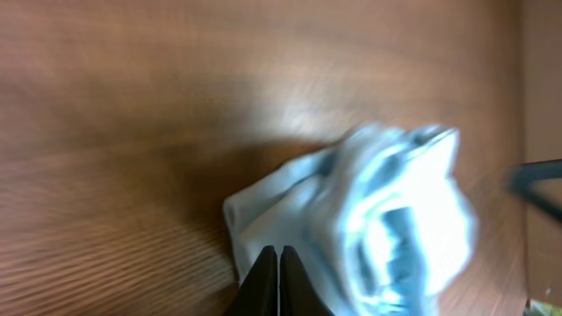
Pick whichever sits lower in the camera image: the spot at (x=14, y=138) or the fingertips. the fingertips
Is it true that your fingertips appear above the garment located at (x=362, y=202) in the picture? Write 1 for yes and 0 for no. 0
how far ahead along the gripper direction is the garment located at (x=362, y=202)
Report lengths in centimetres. 2.1 cm
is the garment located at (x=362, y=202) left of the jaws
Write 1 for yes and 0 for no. 0
